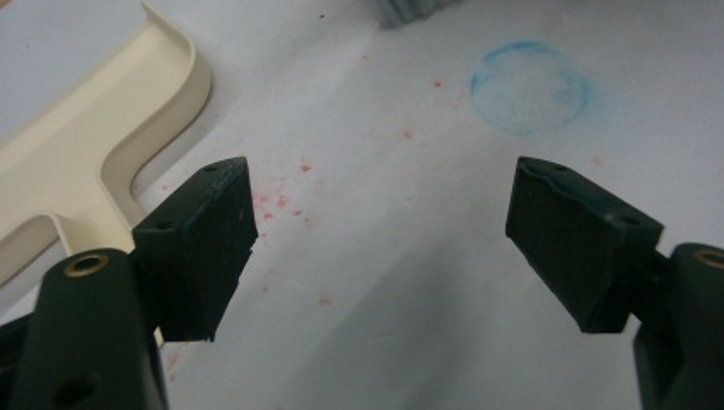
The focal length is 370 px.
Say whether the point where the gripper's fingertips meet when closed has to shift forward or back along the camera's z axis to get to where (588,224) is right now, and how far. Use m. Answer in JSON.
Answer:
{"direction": "back", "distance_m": 0.033}

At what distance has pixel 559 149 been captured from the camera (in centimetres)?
13.7

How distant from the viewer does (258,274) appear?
14.4 centimetres

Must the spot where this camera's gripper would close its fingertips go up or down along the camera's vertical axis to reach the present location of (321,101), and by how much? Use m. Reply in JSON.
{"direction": "up", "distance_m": 0.044}

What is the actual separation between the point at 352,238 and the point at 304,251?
20mm

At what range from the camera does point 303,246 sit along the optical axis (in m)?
0.145

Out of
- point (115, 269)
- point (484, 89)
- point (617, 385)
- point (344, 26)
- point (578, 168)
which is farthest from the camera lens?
point (344, 26)

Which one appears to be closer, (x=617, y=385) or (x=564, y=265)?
(x=564, y=265)

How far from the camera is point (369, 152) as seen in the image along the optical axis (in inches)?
6.16

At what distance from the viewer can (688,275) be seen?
62mm

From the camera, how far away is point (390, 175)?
149mm

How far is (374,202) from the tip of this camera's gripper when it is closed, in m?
0.038

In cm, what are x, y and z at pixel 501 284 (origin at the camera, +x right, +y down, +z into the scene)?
(4.6, 2.6, 12.2)

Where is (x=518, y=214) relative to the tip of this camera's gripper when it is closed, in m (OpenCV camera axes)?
(0.036, 0.007, -0.012)

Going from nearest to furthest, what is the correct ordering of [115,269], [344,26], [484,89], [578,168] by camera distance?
[115,269], [578,168], [484,89], [344,26]

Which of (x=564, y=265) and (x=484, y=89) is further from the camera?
(x=484, y=89)

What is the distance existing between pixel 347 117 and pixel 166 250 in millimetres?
111

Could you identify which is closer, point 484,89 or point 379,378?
point 379,378

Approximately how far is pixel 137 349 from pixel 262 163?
0.121 metres

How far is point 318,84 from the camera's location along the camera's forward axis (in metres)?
0.181

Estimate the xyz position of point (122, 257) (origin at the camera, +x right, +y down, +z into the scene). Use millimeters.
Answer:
(-48, 10, 73)

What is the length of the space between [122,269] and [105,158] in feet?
0.394

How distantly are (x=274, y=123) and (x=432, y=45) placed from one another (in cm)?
8.4

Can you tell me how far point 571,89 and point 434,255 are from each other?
3.43 inches

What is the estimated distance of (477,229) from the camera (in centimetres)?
13.2

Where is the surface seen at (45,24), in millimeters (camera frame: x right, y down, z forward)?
(-236, -134, 274)

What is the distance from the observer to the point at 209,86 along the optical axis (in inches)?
7.52
